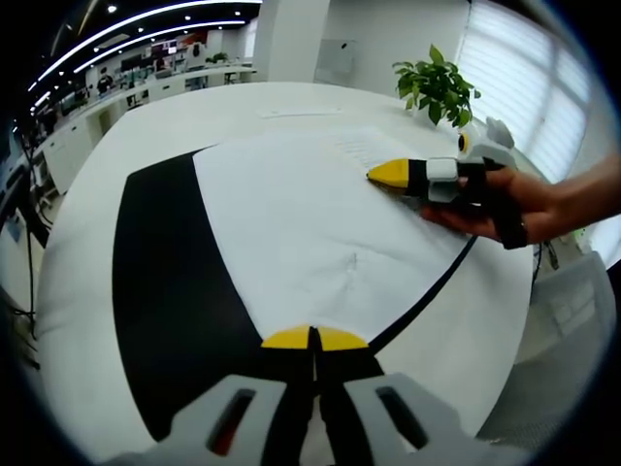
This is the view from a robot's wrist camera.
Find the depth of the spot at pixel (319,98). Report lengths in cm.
About 59.1 cm.
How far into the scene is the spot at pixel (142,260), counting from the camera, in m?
About 0.129 m.
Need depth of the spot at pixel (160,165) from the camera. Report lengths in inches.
About 8.7 in.
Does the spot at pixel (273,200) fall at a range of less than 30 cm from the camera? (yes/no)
Yes.
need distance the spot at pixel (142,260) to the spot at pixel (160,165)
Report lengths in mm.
About 166 mm.
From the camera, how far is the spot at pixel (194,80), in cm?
About 277.4 cm.
